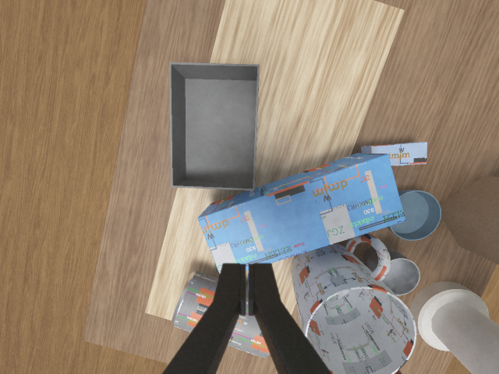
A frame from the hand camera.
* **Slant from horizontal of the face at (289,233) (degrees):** 0
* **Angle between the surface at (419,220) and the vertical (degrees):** 89
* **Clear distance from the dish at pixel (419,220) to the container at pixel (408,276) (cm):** 1.7
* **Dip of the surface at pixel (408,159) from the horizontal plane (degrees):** 0
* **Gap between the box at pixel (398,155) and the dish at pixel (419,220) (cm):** 3.2
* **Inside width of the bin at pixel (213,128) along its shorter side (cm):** 8.8
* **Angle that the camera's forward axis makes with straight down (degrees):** 9
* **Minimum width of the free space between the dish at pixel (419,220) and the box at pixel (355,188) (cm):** 1.3
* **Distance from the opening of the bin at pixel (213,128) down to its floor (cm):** 4.7
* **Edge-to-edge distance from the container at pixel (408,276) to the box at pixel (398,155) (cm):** 10.3
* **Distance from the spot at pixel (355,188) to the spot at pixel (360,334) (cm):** 16.8
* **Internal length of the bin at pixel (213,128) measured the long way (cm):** 12.5
